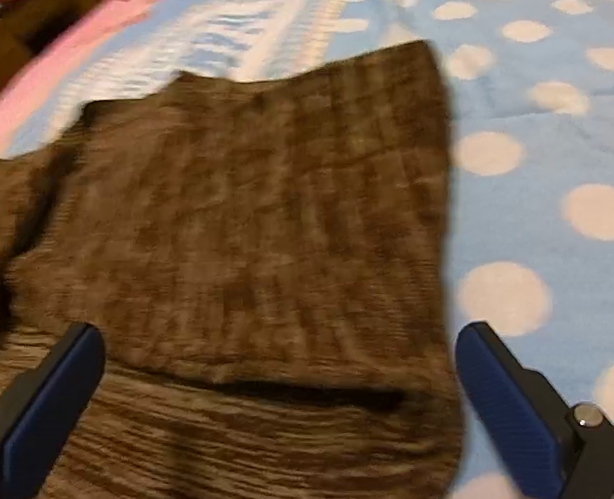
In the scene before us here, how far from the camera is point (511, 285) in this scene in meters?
0.131

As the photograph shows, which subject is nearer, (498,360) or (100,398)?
(498,360)

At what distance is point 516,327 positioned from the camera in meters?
0.122

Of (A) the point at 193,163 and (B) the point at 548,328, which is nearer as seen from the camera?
(B) the point at 548,328

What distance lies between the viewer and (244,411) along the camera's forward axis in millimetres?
130

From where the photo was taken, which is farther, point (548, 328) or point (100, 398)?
point (100, 398)

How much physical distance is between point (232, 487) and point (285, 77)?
0.790 feet

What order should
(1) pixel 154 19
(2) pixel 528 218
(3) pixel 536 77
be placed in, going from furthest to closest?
(1) pixel 154 19, (3) pixel 536 77, (2) pixel 528 218

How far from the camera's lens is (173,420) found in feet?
0.438

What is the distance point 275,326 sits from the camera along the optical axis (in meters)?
0.144

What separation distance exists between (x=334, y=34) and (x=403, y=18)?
0.054 m

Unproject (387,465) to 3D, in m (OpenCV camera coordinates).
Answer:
(0.022, 0.059, 0.103)

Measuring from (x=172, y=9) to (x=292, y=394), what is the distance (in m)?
0.595

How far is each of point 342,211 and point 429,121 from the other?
0.062 m

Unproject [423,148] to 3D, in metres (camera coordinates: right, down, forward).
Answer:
(0.050, -0.042, 0.173)

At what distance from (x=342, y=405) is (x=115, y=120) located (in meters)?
0.291

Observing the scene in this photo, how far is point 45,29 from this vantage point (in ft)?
5.219

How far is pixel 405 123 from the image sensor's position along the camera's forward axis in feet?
0.600

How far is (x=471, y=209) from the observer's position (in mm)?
156

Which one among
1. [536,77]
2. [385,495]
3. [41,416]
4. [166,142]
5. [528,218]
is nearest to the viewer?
[41,416]

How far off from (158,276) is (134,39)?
45.0cm

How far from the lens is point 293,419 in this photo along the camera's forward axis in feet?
0.403

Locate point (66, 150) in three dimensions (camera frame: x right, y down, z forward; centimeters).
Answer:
(-19.4, -7.7, 29.7)
